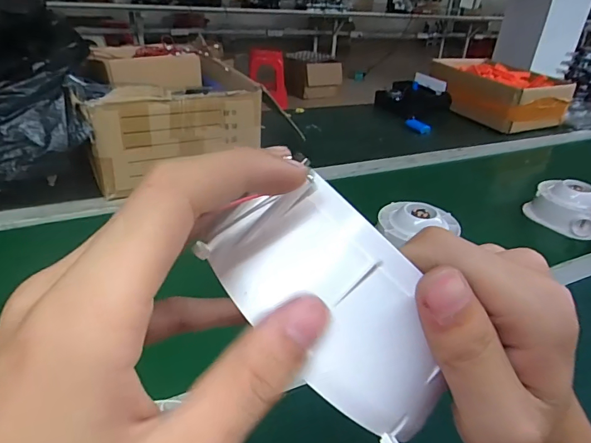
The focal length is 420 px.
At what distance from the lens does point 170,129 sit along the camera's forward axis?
0.719m

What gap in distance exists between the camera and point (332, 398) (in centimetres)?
13.3

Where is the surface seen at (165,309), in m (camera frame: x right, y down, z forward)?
(-0.049, 0.033, 0.165)

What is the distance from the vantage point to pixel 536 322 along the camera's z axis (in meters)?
0.132

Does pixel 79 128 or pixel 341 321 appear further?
pixel 79 128

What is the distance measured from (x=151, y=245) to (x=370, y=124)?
1092 mm

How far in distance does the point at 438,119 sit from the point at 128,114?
869 mm

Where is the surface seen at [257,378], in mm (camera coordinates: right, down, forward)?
(-10, 43, 116)

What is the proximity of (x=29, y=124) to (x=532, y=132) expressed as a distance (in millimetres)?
1201

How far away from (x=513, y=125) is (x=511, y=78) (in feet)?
0.556

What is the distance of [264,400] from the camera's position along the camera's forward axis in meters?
0.116

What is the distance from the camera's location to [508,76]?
1.188 metres

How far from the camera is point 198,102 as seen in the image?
2.371ft

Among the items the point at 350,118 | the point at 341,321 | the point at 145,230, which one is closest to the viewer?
the point at 145,230

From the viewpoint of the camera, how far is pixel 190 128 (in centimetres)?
73.6

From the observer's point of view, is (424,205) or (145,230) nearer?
(145,230)

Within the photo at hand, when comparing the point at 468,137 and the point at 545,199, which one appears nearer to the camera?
the point at 545,199

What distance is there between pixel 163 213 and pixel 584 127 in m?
1.424

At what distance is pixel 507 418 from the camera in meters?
0.130

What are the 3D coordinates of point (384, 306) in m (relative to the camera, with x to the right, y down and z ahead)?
(0.029, 0.028, 0.138)

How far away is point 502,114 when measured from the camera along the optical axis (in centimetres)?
112.4

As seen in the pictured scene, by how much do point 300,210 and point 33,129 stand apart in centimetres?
63.7

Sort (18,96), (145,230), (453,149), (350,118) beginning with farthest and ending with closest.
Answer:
(350,118), (453,149), (18,96), (145,230)
